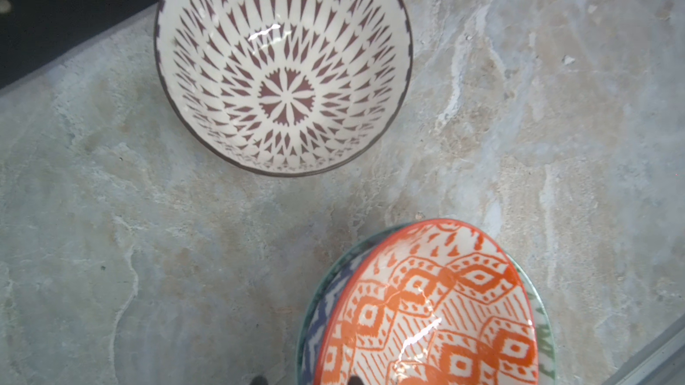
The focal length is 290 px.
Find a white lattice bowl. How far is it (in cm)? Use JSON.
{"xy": [283, 38], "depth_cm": 17.3}
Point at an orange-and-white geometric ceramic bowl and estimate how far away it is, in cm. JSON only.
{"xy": [431, 329], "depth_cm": 15.0}
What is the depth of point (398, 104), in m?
0.132
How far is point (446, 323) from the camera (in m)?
0.150
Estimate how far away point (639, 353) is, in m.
0.199
